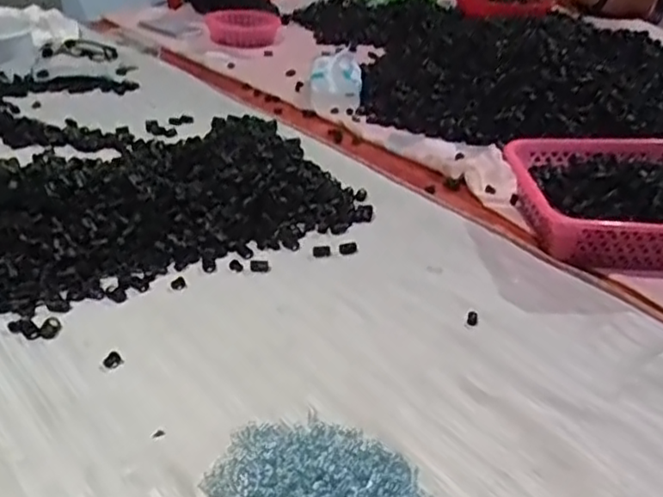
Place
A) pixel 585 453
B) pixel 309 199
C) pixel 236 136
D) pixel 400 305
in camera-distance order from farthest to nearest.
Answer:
pixel 236 136
pixel 309 199
pixel 400 305
pixel 585 453

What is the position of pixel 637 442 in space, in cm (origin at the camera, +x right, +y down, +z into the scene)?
(24.9, 15.8, 54.1)

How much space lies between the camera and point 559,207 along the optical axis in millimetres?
733

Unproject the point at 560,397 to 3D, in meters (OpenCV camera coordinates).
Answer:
(0.195, 0.127, 0.569)

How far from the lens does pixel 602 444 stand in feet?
1.753

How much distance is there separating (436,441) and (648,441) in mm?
177

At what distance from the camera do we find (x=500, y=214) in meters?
0.862

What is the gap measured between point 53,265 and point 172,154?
271mm

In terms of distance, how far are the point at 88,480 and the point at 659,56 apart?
3.721ft

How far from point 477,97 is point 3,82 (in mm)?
781

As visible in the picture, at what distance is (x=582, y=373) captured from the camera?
609 mm

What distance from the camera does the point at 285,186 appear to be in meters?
0.795

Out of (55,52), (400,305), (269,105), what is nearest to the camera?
(400,305)

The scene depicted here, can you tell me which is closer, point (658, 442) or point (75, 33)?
point (658, 442)

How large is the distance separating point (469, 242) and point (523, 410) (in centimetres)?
28.3

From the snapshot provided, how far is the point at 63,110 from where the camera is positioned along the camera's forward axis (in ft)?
3.510

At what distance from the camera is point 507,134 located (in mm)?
1029

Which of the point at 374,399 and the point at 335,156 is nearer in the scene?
the point at 374,399

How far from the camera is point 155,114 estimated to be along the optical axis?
3.466ft

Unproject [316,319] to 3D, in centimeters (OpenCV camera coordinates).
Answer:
(-1.4, 6.8, 64.3)

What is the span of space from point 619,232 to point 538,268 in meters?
0.093

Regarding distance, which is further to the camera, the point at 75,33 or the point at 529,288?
the point at 75,33

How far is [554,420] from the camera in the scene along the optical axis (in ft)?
1.788
